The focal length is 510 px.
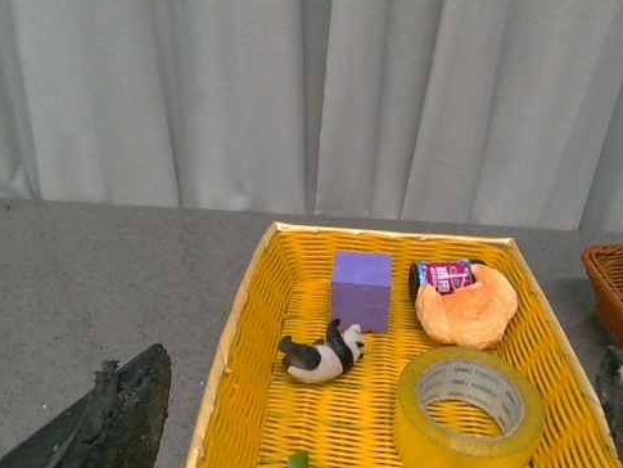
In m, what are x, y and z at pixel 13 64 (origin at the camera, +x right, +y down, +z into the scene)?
(-0.378, -0.214, 0.678)

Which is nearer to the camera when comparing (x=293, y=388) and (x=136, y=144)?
(x=293, y=388)

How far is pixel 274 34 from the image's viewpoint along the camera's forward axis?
61.7cm

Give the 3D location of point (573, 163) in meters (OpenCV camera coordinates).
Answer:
(0.353, -0.094, 0.682)

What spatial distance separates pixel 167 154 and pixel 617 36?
58.1 cm

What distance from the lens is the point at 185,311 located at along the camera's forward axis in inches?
21.31

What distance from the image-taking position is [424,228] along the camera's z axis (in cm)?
71.6

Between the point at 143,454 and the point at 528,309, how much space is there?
17.99 inches

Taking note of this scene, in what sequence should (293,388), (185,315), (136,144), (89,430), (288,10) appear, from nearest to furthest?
(89,430), (293,388), (185,315), (288,10), (136,144)

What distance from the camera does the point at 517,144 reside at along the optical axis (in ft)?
2.213

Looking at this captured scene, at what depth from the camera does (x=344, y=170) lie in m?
0.692

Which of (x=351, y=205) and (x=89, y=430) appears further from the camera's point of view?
(x=351, y=205)

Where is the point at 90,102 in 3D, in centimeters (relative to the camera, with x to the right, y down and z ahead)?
(-28.2, -16.7, 67.7)

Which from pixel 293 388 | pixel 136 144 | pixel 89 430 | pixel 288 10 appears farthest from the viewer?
pixel 136 144

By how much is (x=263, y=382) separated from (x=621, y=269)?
1.366 ft

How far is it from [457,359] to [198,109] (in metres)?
0.473

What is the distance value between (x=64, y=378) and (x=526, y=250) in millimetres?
561

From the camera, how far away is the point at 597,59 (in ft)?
2.008

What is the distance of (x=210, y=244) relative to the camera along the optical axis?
26.00 inches

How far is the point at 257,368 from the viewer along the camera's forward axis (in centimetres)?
43.4

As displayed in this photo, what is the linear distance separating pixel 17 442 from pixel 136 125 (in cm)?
41.9

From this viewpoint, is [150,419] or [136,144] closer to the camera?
[150,419]

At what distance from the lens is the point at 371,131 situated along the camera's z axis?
0.666 metres
